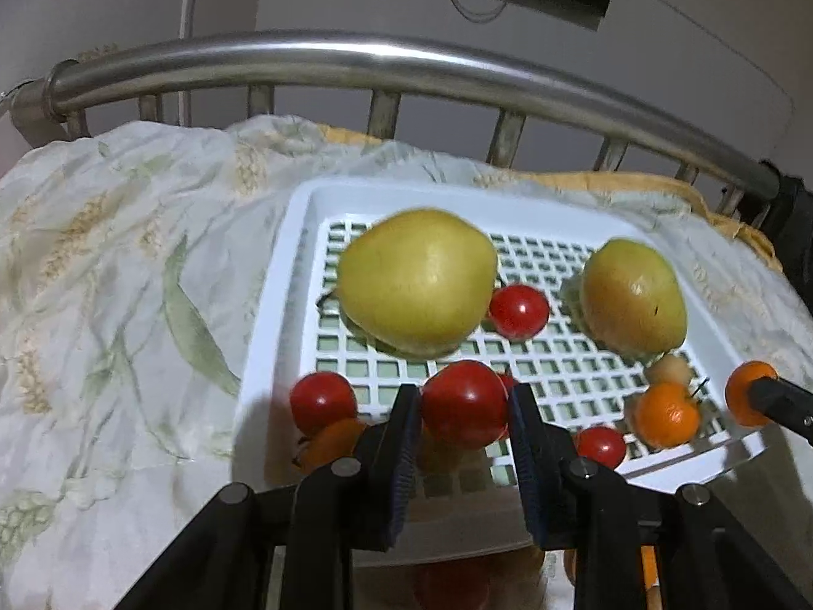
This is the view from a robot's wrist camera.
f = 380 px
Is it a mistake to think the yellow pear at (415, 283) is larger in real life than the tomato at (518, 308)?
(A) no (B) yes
(A)

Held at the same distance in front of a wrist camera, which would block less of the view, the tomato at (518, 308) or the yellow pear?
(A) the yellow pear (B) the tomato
(B)

